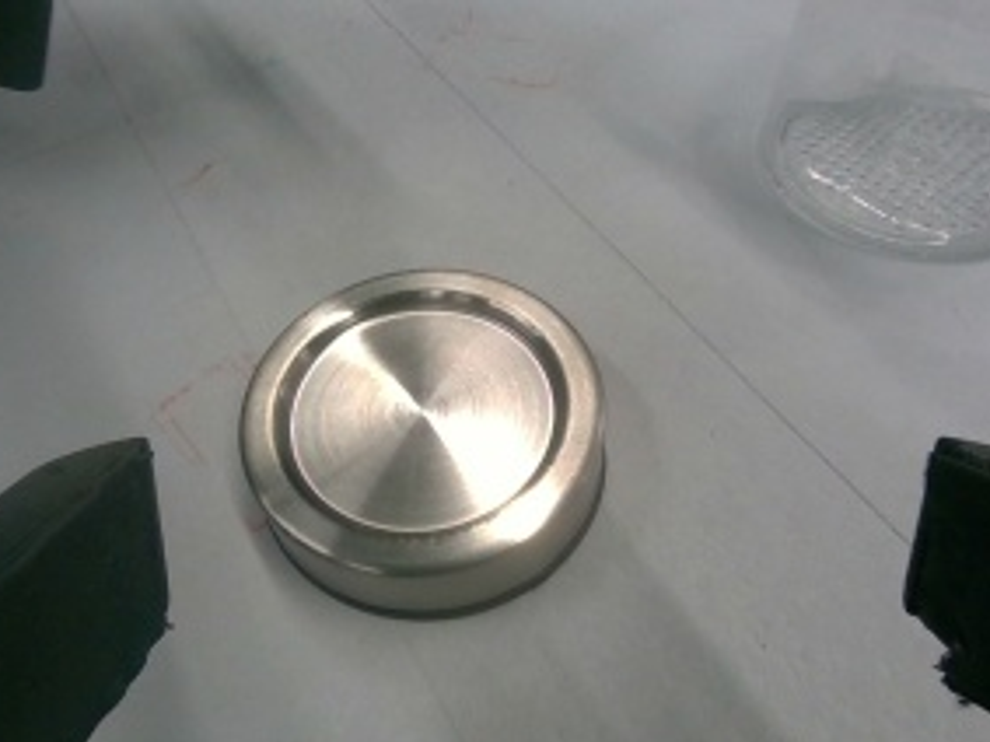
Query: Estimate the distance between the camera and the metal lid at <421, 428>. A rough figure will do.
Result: approximately 15cm
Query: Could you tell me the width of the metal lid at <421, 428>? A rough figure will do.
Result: approximately 7cm
